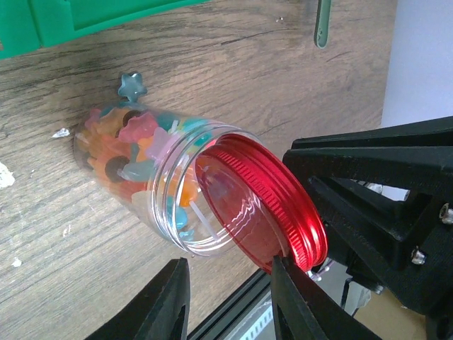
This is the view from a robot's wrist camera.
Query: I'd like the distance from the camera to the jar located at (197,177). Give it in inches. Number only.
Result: 4.6
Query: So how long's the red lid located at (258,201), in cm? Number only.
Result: 5.8
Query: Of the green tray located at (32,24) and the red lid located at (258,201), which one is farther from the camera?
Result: green tray
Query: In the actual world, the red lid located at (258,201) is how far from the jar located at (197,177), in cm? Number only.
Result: 3.3
